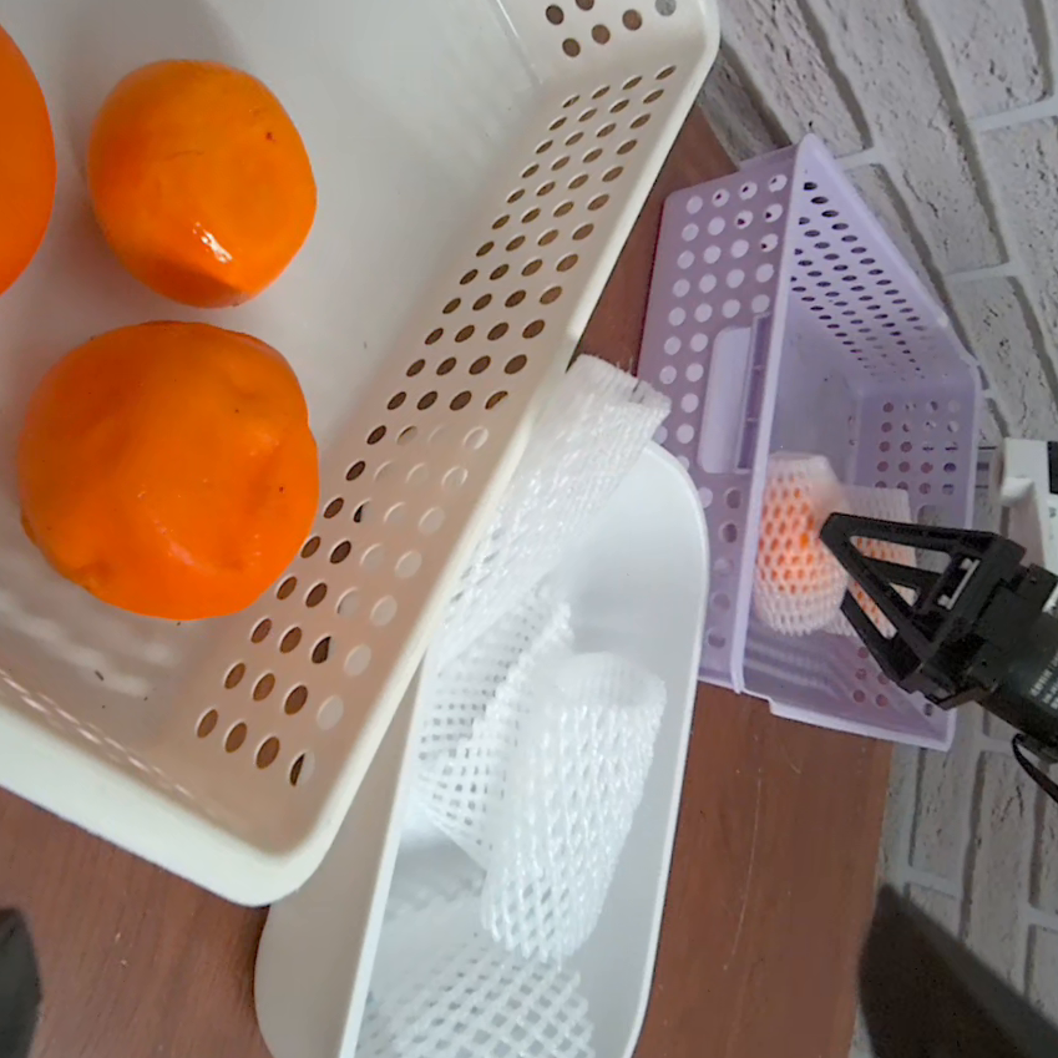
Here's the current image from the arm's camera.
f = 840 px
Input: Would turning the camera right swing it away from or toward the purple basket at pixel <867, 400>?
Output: Toward
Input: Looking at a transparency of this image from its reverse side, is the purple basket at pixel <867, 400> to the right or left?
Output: Left
